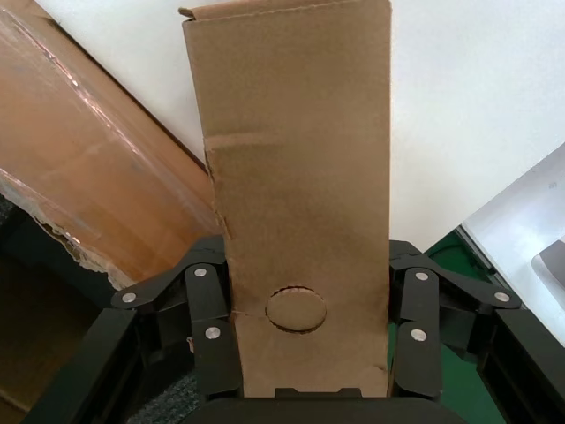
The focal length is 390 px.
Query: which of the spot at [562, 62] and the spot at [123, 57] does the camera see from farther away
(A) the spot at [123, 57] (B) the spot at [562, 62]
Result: B
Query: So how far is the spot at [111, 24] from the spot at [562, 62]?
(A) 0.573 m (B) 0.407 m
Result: B
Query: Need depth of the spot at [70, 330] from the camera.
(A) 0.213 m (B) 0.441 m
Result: B
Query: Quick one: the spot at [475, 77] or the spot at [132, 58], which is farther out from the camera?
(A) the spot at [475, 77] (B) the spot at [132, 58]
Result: A
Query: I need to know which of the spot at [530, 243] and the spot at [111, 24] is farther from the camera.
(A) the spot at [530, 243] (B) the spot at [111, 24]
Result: A
